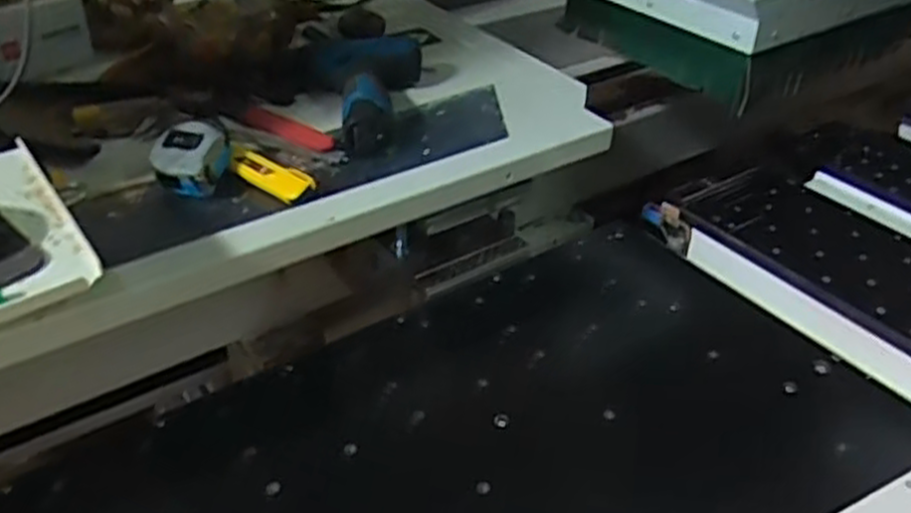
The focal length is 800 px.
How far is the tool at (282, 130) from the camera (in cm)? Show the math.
Opposite edges: (244, 112), (334, 147)
Physical size across the view ≈ 10.4 cm
Size in the image = √((334 - 244)² + (147 - 112)²) = 97 px
Distance from the camera = focal length · physical size / size in the image = 800 · 10.4 / 97 = 85.8 cm
